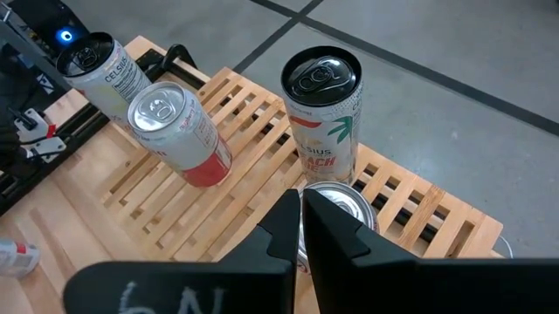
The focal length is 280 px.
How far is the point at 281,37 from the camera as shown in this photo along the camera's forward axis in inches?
74.95

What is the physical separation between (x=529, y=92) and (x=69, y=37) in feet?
8.425

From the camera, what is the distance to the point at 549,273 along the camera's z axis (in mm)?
35

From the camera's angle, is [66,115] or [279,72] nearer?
[66,115]

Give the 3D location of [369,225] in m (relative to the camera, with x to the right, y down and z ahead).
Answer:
(0.056, 0.043, 0.171)

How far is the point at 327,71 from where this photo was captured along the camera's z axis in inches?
7.62

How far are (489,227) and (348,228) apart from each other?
27.5 cm

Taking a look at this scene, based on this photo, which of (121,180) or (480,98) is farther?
(480,98)

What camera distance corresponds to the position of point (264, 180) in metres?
0.330

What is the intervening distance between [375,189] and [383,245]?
255 mm

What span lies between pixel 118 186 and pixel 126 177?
1.5 cm

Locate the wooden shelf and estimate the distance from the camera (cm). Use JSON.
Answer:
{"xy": [263, 166], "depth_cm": 34.4}

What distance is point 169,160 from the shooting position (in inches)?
10.52

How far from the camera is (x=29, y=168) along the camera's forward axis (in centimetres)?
57.7

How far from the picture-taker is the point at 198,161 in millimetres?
282

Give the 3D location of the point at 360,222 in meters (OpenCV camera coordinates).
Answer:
(0.022, 0.018, 0.076)

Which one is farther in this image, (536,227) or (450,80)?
(450,80)

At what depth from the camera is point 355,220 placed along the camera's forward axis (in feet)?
0.254

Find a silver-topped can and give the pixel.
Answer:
(342,202)
